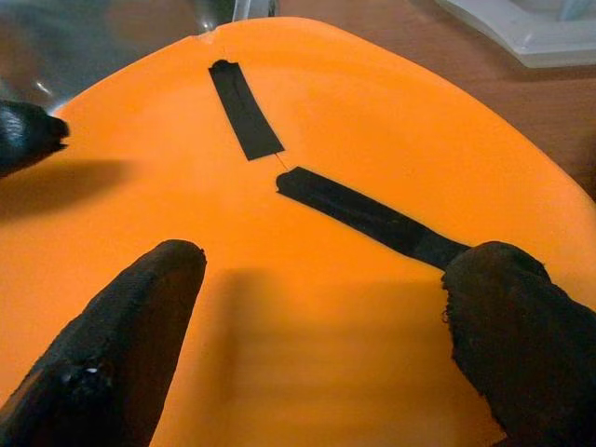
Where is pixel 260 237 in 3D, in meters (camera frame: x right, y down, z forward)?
(-0.013, 0.006, 0.128)

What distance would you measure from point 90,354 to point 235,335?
0.051 metres

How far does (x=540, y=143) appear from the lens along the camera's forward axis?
16.5cm

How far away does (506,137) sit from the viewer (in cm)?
14.9

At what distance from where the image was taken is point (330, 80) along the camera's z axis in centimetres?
17.4

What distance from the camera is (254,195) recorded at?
0.142m

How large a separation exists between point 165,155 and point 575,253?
15.3cm

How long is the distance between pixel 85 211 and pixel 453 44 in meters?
0.234

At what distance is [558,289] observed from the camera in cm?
7.6

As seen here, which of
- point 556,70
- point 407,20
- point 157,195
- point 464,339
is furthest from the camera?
point 407,20

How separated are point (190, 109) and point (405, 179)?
0.103m

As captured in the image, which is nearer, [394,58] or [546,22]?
[394,58]

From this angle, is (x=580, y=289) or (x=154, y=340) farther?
(x=580, y=289)

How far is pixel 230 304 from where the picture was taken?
11.2 centimetres

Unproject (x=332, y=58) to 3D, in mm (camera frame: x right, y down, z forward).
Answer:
(17, -78, 179)

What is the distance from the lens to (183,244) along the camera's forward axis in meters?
0.096

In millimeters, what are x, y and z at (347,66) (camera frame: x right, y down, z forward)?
(24, -73, 177)

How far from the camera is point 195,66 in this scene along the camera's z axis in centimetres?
19.0

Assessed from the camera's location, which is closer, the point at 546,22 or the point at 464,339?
the point at 464,339

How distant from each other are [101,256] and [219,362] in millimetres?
59

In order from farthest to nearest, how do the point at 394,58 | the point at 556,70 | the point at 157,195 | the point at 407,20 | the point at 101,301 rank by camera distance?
the point at 407,20
the point at 556,70
the point at 394,58
the point at 157,195
the point at 101,301

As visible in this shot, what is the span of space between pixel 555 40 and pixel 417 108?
0.118 m

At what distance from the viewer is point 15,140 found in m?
0.127
